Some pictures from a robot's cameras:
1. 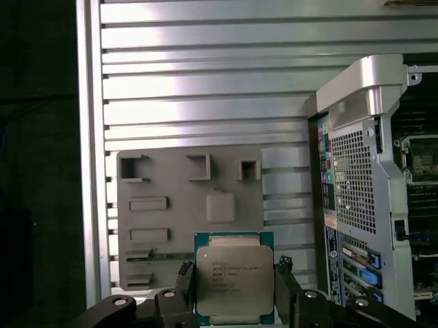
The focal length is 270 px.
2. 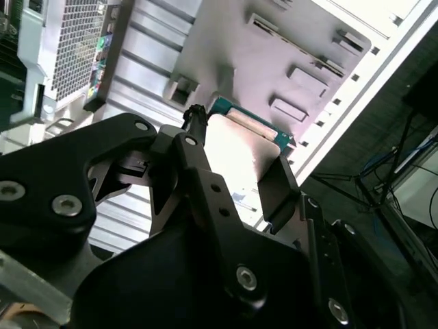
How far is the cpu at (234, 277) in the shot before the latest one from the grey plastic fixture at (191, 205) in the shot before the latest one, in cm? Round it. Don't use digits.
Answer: Twenty-six centimetres.
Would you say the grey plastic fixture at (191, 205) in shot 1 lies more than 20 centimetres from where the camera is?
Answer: Yes.
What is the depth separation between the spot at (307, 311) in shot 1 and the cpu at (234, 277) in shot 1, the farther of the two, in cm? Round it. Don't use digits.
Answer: Five centimetres.
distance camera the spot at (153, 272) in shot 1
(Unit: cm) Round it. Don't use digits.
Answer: Forty centimetres.
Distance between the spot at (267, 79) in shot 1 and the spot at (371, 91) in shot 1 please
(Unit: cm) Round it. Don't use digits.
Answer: Nineteen centimetres.
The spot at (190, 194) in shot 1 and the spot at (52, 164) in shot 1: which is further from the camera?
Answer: The spot at (52, 164) in shot 1.
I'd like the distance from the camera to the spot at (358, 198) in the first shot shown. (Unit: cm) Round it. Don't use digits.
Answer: Thirty-one centimetres.
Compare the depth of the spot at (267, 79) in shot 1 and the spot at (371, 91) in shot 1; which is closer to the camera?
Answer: The spot at (371, 91) in shot 1.
